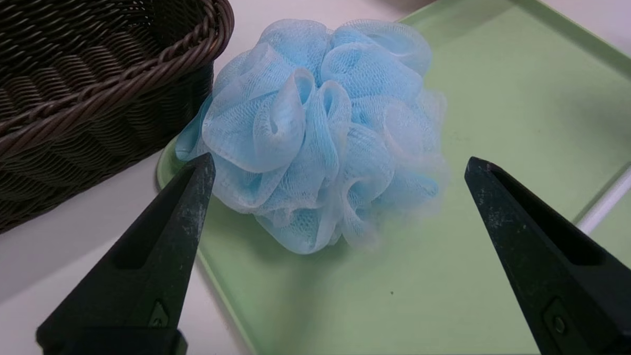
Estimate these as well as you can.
Out of the spot at pixel 322,159 and the spot at pixel 141,143, the one further from the camera is the spot at pixel 141,143.
The camera sees the blue pouf seen at 323,132 at a depth of 14.4 centimeters.
The actual distance between the spot at pixel 141,143 and the blue pouf seen at 323,132 is close to 15.9 centimeters.
The range from the camera to the spot at pixel 591,70 is 29.7 centimeters.
